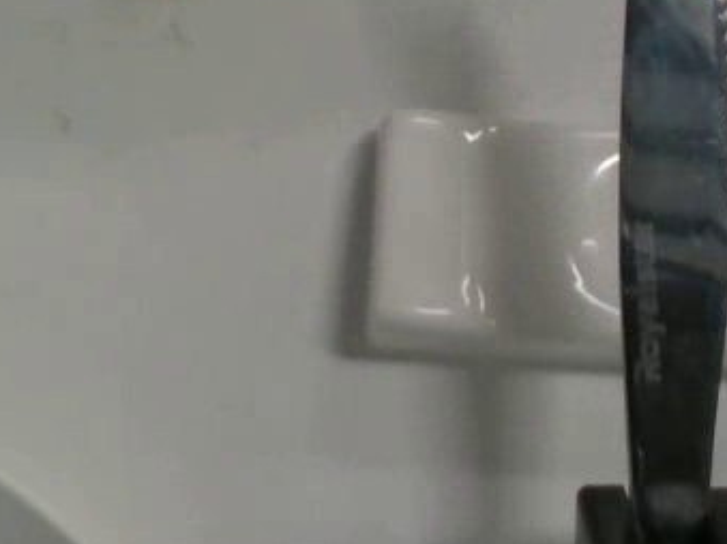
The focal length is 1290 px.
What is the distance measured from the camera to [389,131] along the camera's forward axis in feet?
0.79

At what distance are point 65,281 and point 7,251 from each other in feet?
0.04

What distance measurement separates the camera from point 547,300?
23.4cm

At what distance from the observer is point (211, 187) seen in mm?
251

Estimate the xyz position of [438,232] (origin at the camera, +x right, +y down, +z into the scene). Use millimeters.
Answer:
(14, -7, 235)

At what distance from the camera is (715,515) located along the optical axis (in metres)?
0.16

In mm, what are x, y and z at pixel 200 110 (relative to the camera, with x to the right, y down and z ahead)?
(-31, -31, 253)

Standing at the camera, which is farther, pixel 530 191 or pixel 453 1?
pixel 453 1

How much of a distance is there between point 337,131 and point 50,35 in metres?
0.06

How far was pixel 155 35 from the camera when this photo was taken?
255 mm

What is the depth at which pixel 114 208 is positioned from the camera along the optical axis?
24.9cm

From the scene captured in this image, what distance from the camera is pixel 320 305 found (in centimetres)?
24.9

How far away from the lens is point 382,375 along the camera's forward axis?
247 millimetres

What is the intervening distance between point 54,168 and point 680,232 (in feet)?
0.44

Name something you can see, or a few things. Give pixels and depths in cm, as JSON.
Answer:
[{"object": "knife", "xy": [678, 200], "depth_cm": 16.0}]

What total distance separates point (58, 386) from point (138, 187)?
0.04 meters
